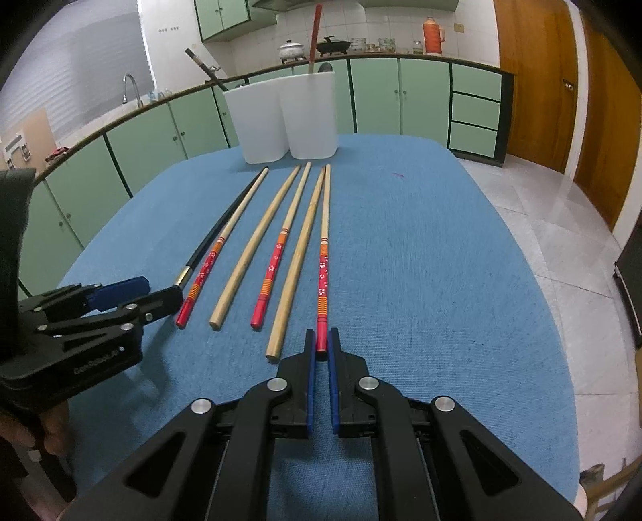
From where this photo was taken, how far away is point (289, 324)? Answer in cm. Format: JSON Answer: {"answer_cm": 13.4}
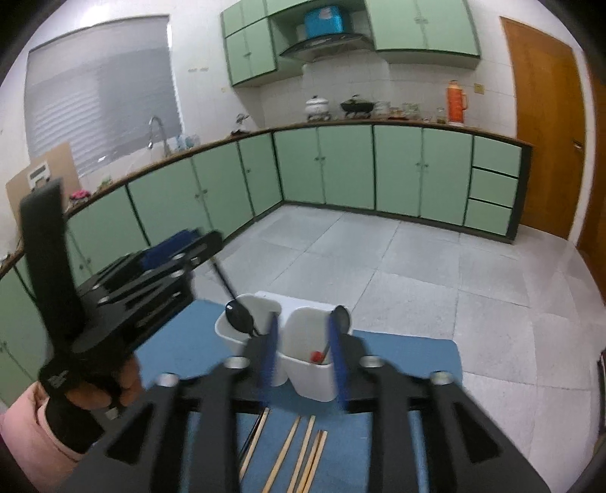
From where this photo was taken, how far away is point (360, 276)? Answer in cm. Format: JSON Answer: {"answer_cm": 123.3}
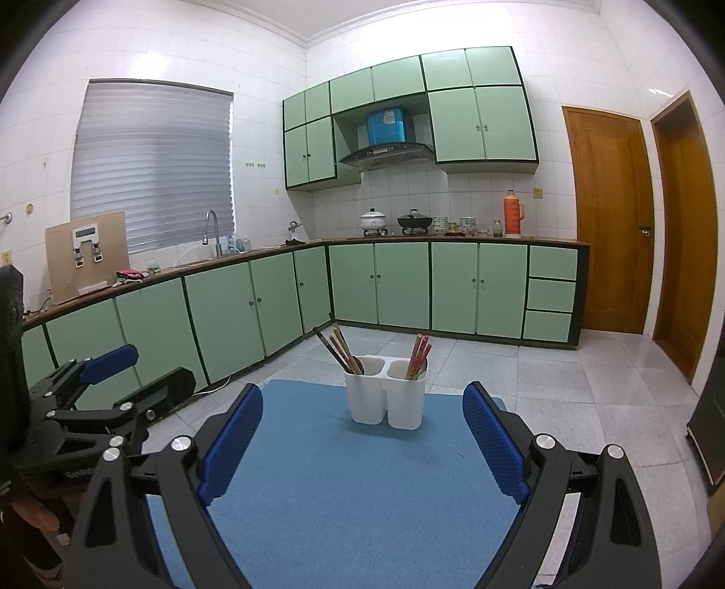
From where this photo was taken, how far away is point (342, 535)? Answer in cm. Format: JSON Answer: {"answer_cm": 27.7}
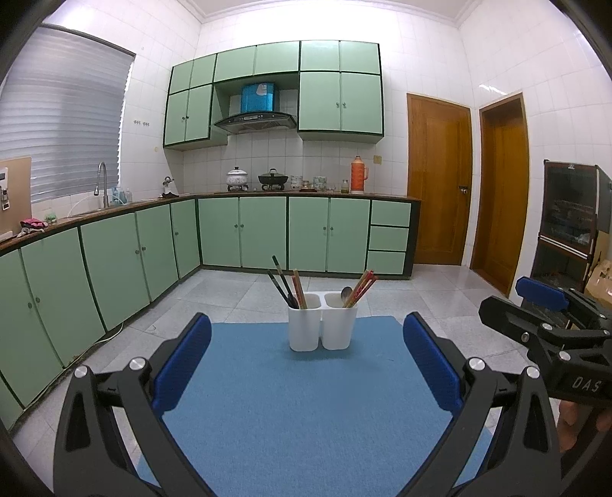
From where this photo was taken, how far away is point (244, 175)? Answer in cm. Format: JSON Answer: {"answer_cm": 223.9}
